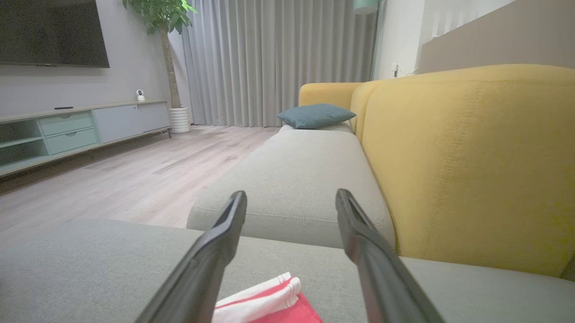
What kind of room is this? A living room
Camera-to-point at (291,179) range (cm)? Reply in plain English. Roughly 68 cm from the viewpoint.
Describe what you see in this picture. A gripper is over a grey and yellow sofa with a red and white cloth and a blue pillow on it, with a TV, a low cabinet, a potted plant and grey curtains beyond.
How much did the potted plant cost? The photo doesn't show what the plant cost, so I can't tell.
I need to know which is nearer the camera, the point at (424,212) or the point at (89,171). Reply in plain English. Closer: the point at (424,212)
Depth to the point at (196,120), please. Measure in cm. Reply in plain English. It's about 393 cm away.
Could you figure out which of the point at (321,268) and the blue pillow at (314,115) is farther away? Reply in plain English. The blue pillow at (314,115), by depth.
